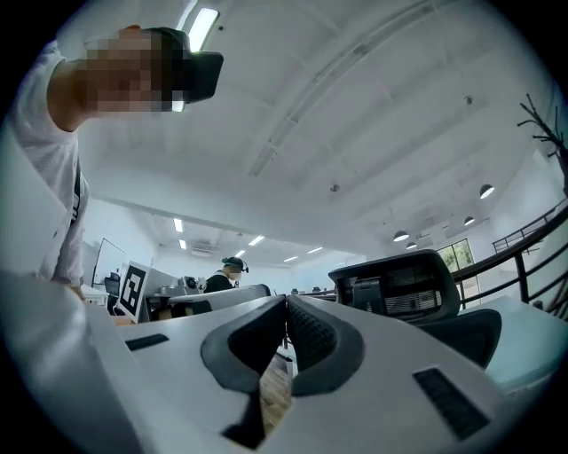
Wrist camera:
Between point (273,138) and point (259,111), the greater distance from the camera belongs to point (273,138).
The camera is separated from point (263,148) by 2.68 meters.
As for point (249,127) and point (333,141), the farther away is point (333,141).
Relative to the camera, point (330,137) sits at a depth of 2.61 meters.
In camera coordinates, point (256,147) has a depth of 2.67 meters.
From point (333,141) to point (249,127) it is 1.86 meters.
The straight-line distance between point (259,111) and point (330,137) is 1.62 meters.
